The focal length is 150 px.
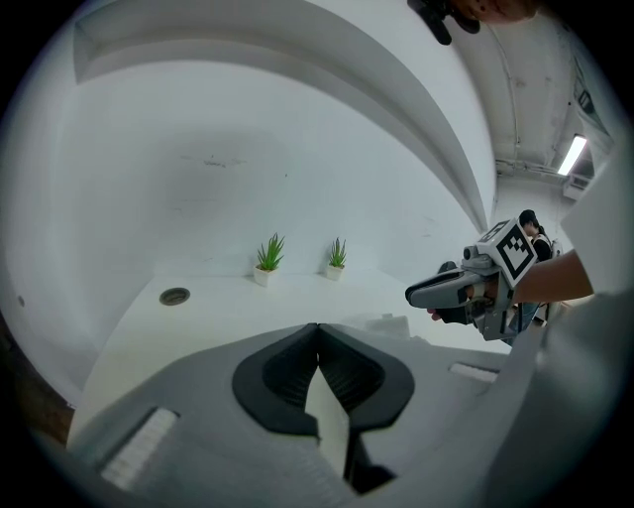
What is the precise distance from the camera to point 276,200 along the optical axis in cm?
37.5

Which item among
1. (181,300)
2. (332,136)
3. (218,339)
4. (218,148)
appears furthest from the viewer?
(332,136)

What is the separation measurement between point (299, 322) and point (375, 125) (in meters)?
0.671

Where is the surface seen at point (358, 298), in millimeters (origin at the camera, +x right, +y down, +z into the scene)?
(114, 131, 402)

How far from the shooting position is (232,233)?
0.348m

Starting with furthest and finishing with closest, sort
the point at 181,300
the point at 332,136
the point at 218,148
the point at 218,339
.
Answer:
the point at 332,136, the point at 218,148, the point at 181,300, the point at 218,339

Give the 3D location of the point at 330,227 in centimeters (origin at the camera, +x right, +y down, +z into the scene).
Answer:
(4.1, -7.7, 47.5)

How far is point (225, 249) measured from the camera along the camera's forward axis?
35.0 centimetres

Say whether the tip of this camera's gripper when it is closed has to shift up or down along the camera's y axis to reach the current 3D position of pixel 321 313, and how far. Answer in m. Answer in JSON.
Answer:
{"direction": "down", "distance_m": 0.083}

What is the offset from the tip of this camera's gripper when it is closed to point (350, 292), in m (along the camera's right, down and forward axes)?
(0.088, 0.066, 0.317)

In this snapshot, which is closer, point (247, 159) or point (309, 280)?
point (247, 159)

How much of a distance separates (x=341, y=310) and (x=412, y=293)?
18.7cm

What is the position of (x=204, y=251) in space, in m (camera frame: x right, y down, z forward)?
(-0.285, 0.000, 0.326)

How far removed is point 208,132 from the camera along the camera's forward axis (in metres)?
0.245

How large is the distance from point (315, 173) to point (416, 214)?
0.612m

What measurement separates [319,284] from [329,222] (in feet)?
0.636

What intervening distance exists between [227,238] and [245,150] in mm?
223

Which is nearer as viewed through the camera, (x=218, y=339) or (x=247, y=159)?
(x=218, y=339)

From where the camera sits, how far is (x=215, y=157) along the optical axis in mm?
274

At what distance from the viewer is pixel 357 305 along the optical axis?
14.52 inches

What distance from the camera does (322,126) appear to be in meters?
0.359

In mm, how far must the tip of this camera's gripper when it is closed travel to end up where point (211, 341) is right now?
208

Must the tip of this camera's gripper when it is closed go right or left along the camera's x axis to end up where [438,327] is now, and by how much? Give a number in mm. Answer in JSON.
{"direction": "right", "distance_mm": 314}

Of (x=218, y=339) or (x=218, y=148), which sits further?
(x=218, y=148)

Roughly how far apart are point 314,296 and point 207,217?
33.0cm

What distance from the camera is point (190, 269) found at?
31.8 cm

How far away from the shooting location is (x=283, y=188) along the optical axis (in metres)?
0.372
